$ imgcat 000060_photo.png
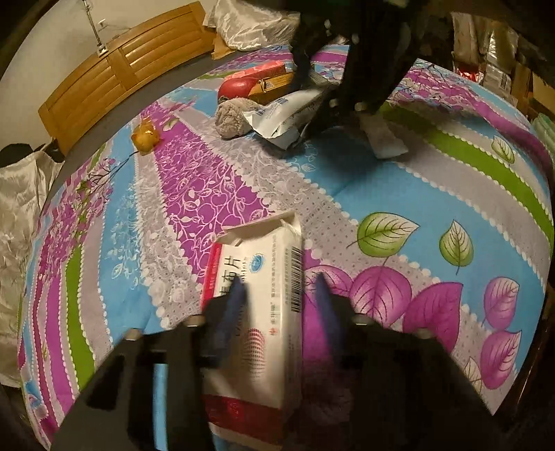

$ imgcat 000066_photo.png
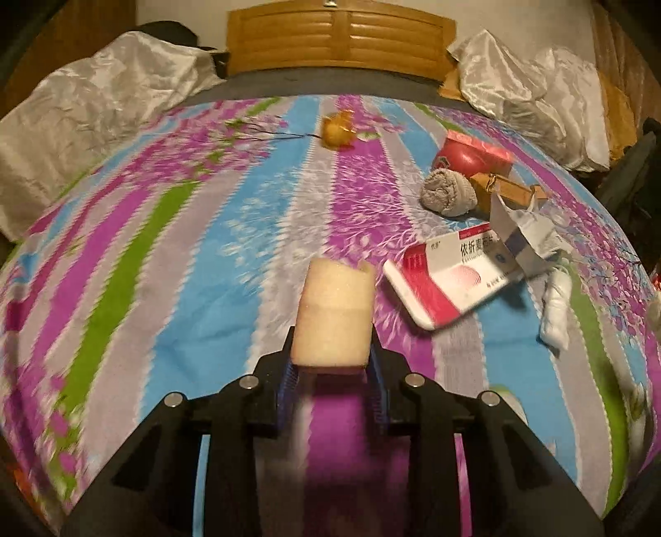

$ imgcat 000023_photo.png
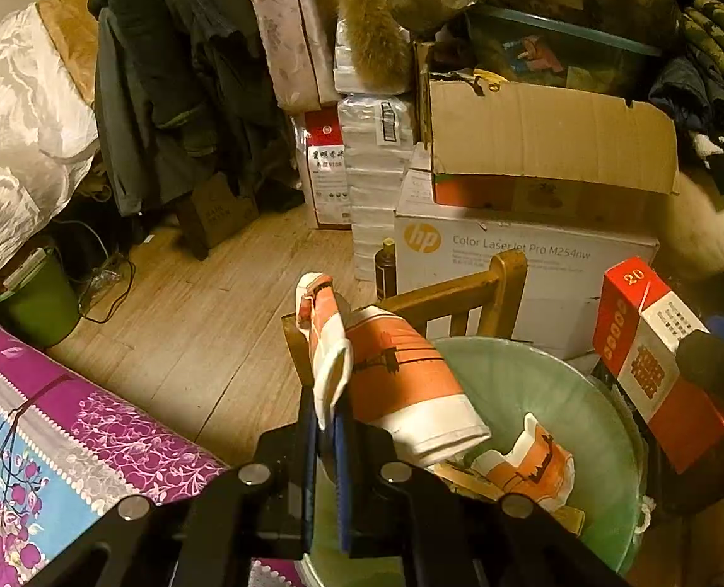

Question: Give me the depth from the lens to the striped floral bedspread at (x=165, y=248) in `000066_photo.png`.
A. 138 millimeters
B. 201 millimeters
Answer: B

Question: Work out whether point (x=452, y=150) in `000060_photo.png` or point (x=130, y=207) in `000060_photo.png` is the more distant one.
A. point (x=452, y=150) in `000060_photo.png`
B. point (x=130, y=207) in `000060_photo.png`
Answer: B

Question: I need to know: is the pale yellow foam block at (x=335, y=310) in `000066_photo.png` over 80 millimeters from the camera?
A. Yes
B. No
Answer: A

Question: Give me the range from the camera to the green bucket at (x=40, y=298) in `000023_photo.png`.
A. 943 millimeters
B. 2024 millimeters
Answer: A

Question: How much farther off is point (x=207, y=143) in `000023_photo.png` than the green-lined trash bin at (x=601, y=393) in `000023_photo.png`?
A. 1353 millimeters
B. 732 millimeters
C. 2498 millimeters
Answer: B

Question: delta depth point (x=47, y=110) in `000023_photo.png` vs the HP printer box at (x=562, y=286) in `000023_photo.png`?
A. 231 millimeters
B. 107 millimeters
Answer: A

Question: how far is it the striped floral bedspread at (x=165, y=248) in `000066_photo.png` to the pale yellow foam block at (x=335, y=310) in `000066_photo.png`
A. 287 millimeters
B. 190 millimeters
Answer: B

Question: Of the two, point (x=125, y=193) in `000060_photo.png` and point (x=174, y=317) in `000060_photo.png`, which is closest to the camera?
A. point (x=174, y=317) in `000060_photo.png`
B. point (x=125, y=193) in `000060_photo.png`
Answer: A

